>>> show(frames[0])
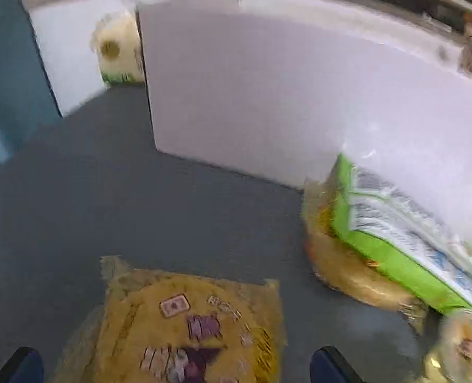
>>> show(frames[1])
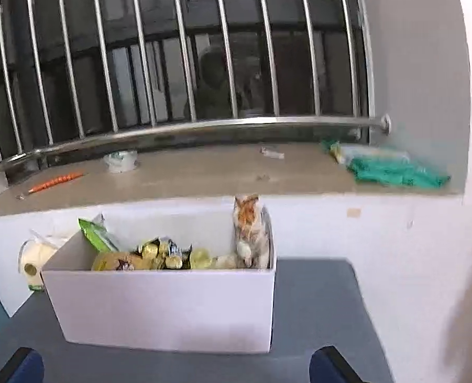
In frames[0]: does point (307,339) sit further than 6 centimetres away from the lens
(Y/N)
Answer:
Y
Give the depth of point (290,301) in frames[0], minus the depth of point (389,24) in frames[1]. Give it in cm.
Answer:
-63.2 centimetres
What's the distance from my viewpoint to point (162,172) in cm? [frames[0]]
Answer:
23.6 centimetres
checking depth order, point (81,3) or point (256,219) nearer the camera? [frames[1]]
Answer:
Point (256,219)
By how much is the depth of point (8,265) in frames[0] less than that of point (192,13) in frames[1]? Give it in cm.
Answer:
76.0 centimetres
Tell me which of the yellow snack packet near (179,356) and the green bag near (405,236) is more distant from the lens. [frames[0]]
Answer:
The green bag
